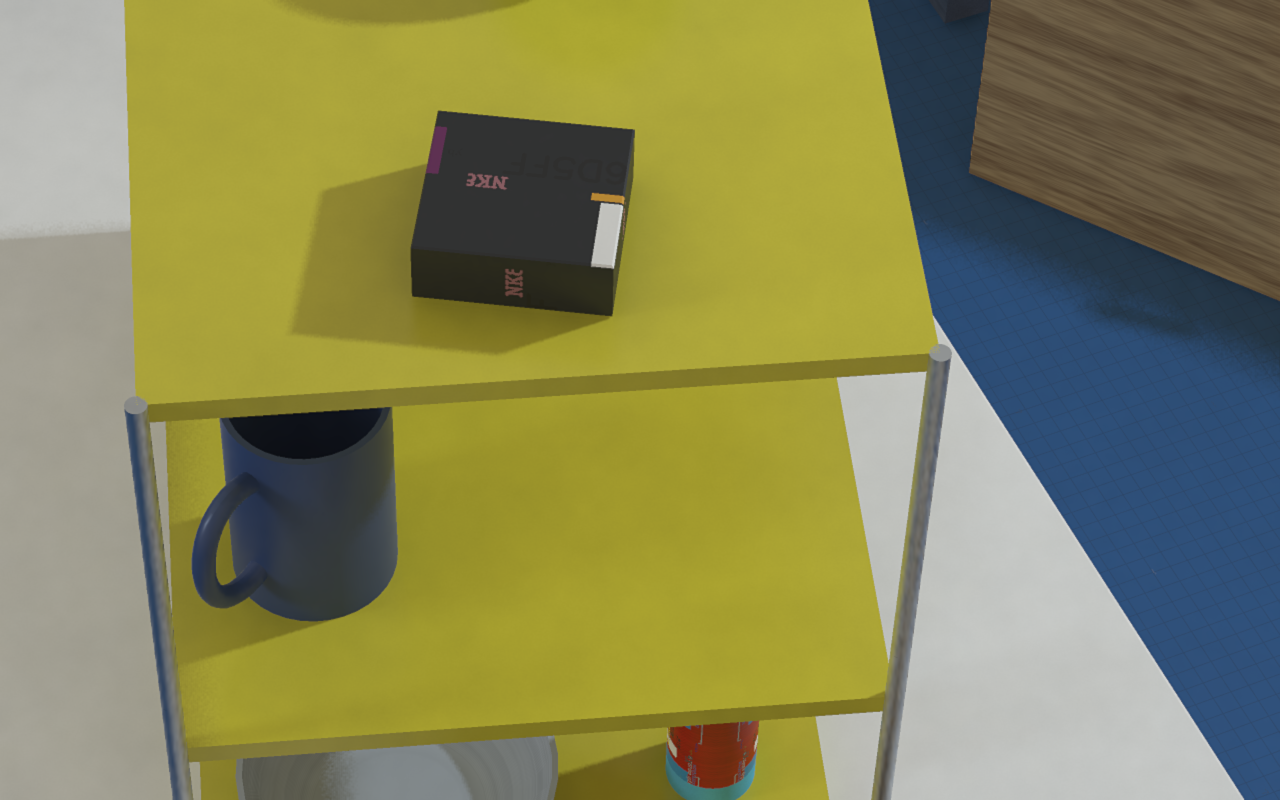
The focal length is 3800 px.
As for the mug at (303, 513) and the spot at (891, 100), the farther away is the spot at (891, 100).
Looking through the camera, the spot at (923, 344) is about 145 centimetres away.
The distance of the mug at (303, 513) from the box at (523, 213) is about 20 centimetres.
